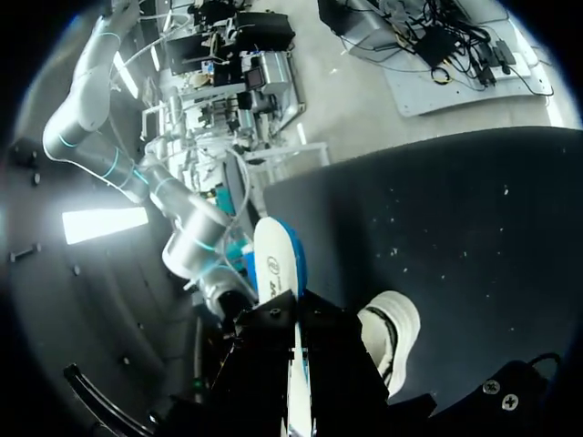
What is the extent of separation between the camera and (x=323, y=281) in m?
0.406

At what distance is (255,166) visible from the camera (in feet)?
4.244

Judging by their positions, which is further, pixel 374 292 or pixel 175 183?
pixel 175 183

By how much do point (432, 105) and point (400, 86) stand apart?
0.619 feet

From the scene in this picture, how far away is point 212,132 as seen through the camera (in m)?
3.296

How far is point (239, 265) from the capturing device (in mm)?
1914

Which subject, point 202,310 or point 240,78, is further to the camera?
point 240,78

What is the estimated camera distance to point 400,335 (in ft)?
0.548

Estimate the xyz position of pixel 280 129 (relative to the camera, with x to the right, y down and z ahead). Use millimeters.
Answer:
(-232, -1114, 2038)

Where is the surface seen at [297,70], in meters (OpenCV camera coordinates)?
(-0.025, -1.462, 1.382)

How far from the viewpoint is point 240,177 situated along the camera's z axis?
118.5 centimetres

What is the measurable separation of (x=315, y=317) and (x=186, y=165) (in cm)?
241.0

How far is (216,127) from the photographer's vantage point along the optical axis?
10.688 ft

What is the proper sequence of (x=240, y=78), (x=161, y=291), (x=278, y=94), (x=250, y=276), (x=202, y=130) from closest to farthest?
(x=250, y=276)
(x=278, y=94)
(x=240, y=78)
(x=202, y=130)
(x=161, y=291)

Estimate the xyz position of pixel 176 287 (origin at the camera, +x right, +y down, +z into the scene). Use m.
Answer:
(-3.643, 1.825, 4.606)

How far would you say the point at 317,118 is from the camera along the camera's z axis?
1421 millimetres

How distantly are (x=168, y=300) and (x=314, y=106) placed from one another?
5.211 meters

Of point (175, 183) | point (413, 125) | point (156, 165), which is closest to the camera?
point (175, 183)

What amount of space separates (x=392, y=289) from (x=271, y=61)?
2.012 metres

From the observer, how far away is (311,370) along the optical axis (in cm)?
5.8

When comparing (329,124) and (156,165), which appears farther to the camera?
(329,124)

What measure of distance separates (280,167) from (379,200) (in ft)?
6.544

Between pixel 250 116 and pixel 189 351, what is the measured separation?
186.02 inches
